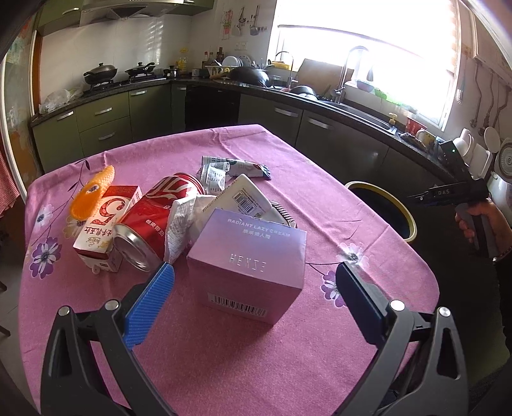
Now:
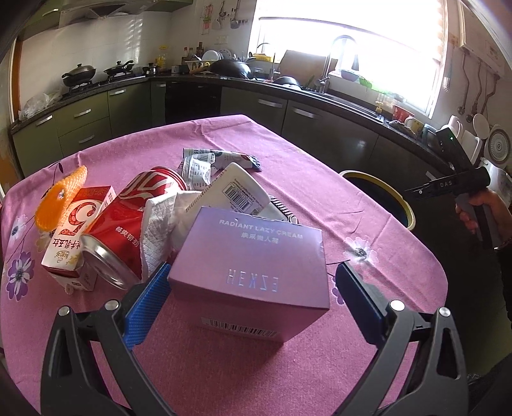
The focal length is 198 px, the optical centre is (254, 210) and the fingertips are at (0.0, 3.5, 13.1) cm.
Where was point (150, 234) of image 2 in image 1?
[173, 227]
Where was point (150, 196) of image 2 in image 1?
[174, 197]
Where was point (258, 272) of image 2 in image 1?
[252, 257]
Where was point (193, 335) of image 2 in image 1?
[199, 311]
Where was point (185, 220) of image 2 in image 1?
[201, 218]
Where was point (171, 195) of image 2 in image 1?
[191, 198]
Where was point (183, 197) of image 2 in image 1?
[201, 200]
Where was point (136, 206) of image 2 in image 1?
[161, 205]
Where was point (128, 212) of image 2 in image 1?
[154, 209]
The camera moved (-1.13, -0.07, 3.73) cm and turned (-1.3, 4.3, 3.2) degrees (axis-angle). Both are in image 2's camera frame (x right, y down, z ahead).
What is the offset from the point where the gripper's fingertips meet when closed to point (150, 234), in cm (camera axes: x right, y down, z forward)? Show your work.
Match in image 1: (173, 227)
Lens distortion: too large to triangulate
Depth ≈ 12.0 cm
Right of the camera ≈ -7.1 cm
Down from the camera ≈ 1.7 cm
Offset = (right, down, depth) - fingertips = (-7.1, 1.7, 12.0) - (0.0, 3.5, 13.1) = (-7.1, -1.8, -1.1) cm
If I closed now, would that point be between the fingertips? no
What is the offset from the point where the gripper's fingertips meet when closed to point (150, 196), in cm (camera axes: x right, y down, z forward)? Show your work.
Match in image 1: (174, 197)
Lens distortion: too large to triangulate
Depth ≈ 15.0 cm
Right of the camera ≈ -8.8 cm
Down from the camera ≈ -1.1 cm
Offset = (right, down, depth) - fingertips = (-8.8, -1.1, 15.0) - (0.0, 3.5, 13.1) = (-8.8, -4.6, 1.9) cm
If I closed now, would that point be between the fingertips? no
